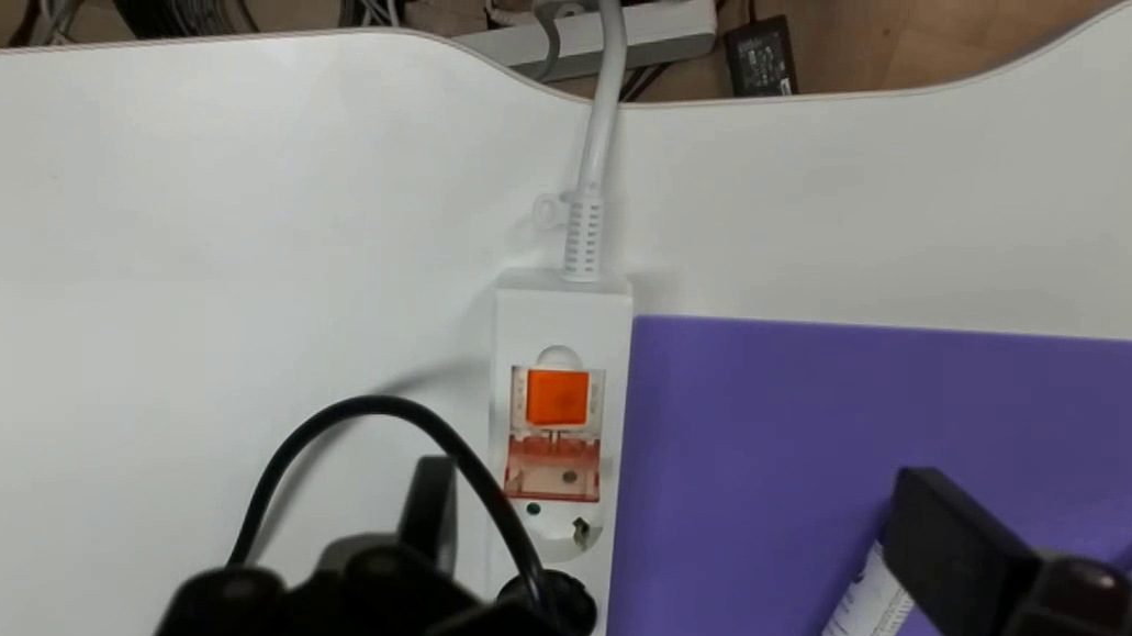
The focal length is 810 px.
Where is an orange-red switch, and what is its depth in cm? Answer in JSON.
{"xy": [558, 388], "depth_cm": 28.8}
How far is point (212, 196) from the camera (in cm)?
30.9
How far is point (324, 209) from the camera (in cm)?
30.9
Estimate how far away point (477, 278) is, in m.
0.32
